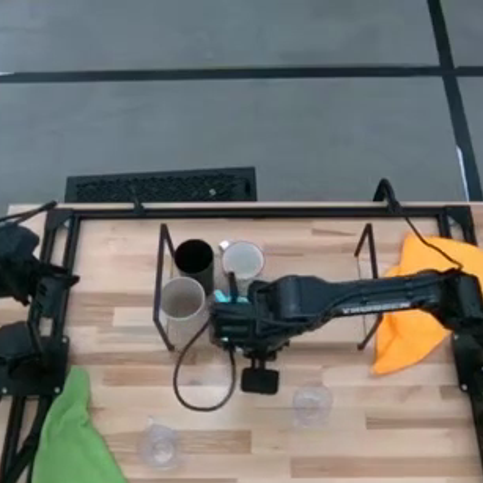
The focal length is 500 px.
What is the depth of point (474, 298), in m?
0.703
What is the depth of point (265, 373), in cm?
81.0
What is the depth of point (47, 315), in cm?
72.1
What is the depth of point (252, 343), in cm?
79.4
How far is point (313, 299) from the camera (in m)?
0.670
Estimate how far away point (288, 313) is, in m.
0.662
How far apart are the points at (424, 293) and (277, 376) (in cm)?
27.9
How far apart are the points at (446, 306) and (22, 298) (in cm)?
61.2
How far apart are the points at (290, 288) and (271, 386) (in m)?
0.206
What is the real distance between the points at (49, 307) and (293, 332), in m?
0.350
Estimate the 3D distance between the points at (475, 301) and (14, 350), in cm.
76.5
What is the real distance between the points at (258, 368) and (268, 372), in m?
0.016
